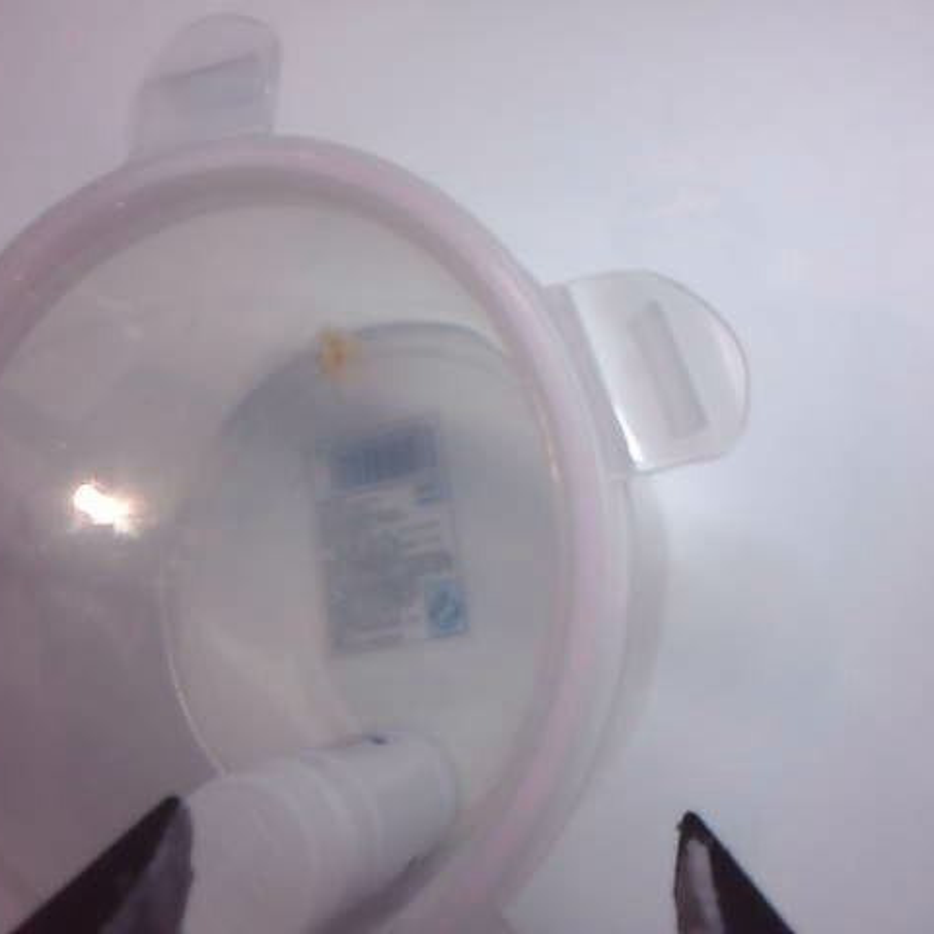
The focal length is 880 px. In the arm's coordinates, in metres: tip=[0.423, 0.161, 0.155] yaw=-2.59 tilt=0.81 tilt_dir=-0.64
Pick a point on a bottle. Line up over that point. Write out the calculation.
Bottle: pixel (318, 826)
Going straight down, the gripper lands at: (550, 762)
Gap right in the image ~ -0.050 m
Gap up in the image ~ -0.016 m
Image right, in the arm's axes = (cos(yaw), sin(yaw)) = (cos(-2.59), sin(-2.59)) = (-0.852, -0.524)
Image up, in the arm's axes = (-sin(yaw), cos(yaw)) = (0.524, -0.852)
Move = gap right * image right + gap up * image up = -0.050 * (-0.852, -0.524) + (-0.016) * (0.524, -0.852) = (0.034, 0.040) m
New position = tip + move = (0.423, 0.161) + (0.034, 0.040) = (0.457, 0.201) m
Length of the move = sqrt(0.034**2 + 0.040**2) = 0.052 m
Already lined up (within 0.02 m)? 0.052 >= 0.02, so no
